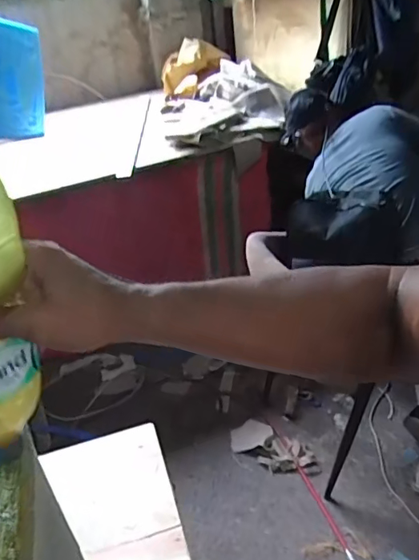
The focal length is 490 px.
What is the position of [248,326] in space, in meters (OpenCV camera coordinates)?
(0.030, 0.037, 0.374)

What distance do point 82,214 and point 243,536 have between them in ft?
4.312

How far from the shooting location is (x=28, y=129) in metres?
2.618

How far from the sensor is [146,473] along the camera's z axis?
1.060 meters

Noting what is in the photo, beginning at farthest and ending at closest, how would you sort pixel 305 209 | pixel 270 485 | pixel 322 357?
pixel 270 485 → pixel 305 209 → pixel 322 357

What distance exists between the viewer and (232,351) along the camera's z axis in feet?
1.257

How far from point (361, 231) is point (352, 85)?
80.1cm

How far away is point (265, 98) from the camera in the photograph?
88.57 inches

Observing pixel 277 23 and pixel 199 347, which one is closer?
pixel 199 347

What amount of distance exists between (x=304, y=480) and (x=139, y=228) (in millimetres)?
1167

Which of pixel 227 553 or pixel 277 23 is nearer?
pixel 227 553

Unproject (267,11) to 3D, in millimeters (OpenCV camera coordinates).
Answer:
(253, -1140, 2266)

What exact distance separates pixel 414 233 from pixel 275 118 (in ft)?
3.013

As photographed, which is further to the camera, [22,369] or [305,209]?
[305,209]

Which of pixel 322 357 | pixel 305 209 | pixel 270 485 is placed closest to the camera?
pixel 322 357

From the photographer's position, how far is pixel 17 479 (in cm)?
40.5

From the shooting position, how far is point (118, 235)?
204.6cm

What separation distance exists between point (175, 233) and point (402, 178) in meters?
0.979

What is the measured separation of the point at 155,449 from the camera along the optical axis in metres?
1.112

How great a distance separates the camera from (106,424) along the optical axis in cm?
182.8

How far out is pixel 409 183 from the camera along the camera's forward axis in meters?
1.423

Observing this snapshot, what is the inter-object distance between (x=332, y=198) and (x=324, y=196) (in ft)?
0.085

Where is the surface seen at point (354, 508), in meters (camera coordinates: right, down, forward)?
(0.458, 0.721, 1.464)
